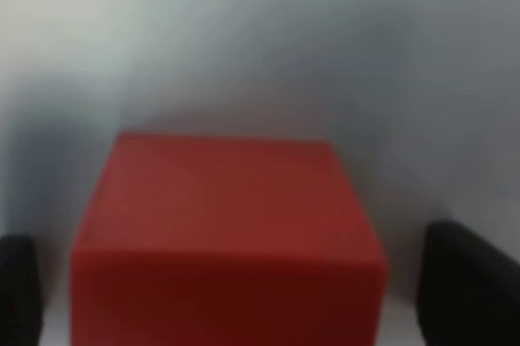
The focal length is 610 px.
**Up or down, going by the wrist camera, to point the end effector at the small matte red cube?**
up

